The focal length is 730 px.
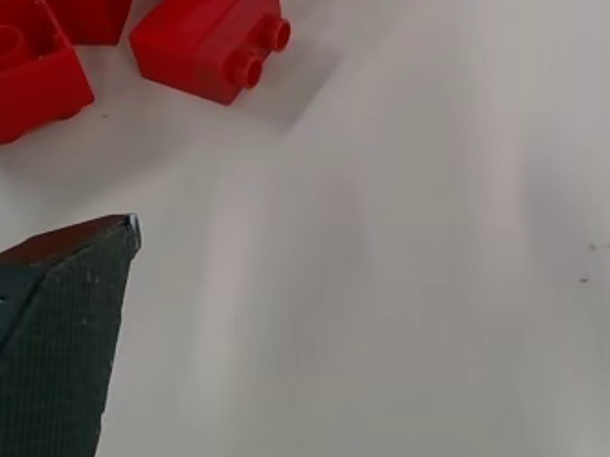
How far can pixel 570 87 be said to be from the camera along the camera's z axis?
184 millimetres

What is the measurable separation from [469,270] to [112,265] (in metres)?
0.086

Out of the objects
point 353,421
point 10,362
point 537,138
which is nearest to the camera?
point 10,362

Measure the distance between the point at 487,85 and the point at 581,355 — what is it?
77 millimetres

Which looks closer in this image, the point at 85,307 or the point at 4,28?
the point at 85,307

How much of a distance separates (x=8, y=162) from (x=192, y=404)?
81mm

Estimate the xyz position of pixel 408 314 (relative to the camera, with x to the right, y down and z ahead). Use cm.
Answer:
(2.2, 1.8, 15.2)

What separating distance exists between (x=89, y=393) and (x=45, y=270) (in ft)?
0.059

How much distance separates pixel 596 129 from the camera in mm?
176

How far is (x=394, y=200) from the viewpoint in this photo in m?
0.168

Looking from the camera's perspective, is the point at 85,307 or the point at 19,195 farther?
the point at 19,195

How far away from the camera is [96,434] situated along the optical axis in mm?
90

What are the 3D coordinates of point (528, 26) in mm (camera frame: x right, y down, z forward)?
(63, -57, 199)

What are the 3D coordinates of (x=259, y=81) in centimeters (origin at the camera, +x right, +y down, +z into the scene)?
(-1.1, -3.8, 18.8)

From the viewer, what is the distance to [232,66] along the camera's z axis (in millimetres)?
181

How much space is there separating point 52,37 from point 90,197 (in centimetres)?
4.3

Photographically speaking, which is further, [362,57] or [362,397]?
[362,57]

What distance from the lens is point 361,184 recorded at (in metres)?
0.171

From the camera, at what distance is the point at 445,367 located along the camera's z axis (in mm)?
144

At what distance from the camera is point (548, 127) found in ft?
0.582

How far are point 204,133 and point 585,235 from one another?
9.5 cm

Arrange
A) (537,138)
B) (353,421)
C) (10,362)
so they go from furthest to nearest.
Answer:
(537,138) → (353,421) → (10,362)

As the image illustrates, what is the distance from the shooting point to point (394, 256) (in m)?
0.160
